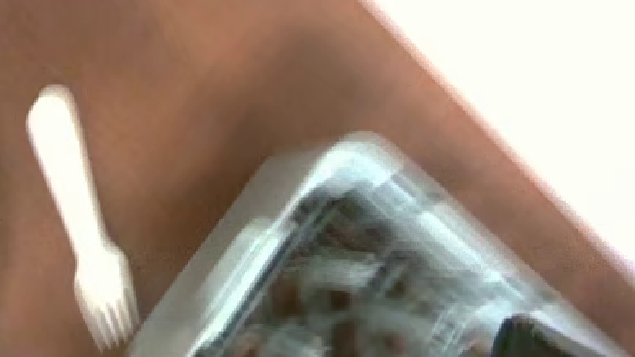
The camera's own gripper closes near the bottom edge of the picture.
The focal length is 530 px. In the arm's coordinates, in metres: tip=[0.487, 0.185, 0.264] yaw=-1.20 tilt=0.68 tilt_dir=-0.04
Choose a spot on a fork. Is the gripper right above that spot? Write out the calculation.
Fork: at (105, 295)
Spot straight below the gripper: (118, 270)
Gap right in the picture ≈ -0.007 m
Gap up in the picture ≈ -0.016 m
Picture right, in the arm's axes = (cos(yaw), sin(yaw)) = (cos(-1.20), sin(-1.20)) = (0.362, -0.932)
Picture up, in the arm's axes = (-sin(yaw), cos(yaw)) = (0.932, 0.362)
Move = gap right · picture right + gap up · picture up = -0.007 · (0.362, -0.932) + (-0.016) · (0.932, 0.362) = (-0.017, 0.001) m
New position = tip + move = (0.487, 0.185) + (-0.017, 0.001) = (0.470, 0.186) m
Length of the move = √((-0.017)² + 0.001²) = 0.017 m
Lined up (within 0.02 m)? 0.017 < 0.02, so yes
